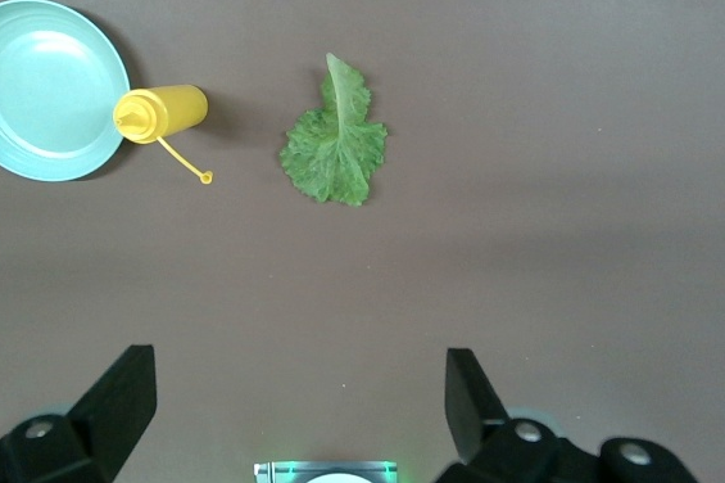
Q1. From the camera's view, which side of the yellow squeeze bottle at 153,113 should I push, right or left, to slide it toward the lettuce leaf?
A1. left

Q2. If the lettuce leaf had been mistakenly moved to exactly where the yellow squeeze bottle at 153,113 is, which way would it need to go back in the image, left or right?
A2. right

